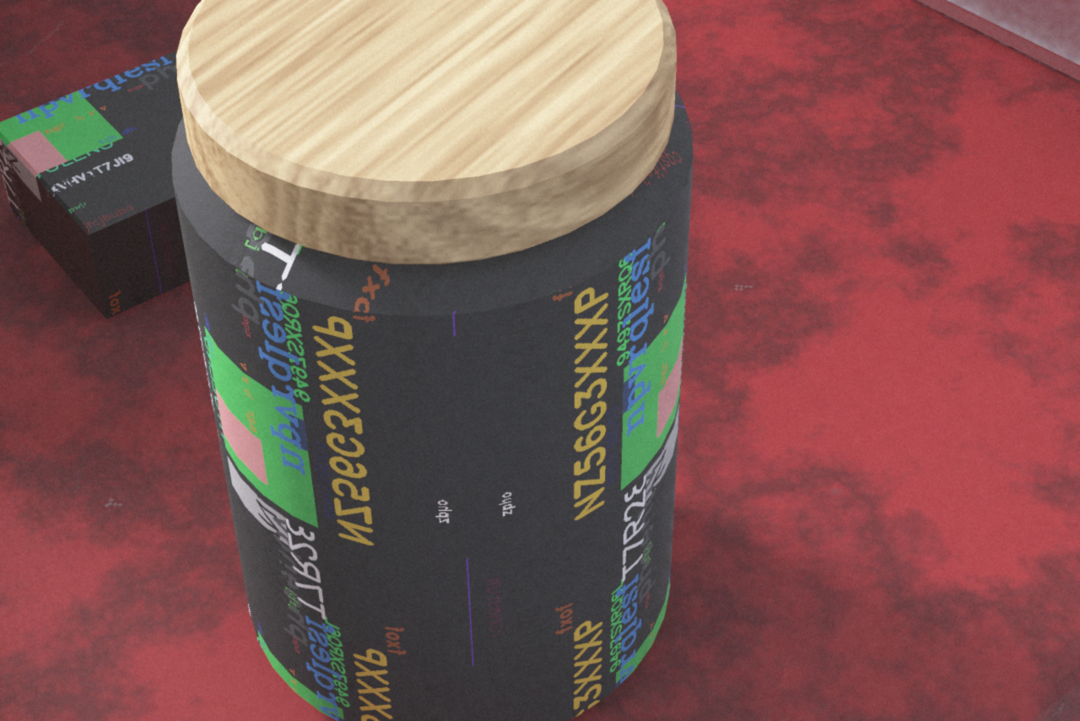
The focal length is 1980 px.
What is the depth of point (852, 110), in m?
0.49
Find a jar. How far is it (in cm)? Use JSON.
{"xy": [442, 338], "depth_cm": 28.1}
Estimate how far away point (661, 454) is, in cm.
33.0
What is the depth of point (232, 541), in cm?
39.3
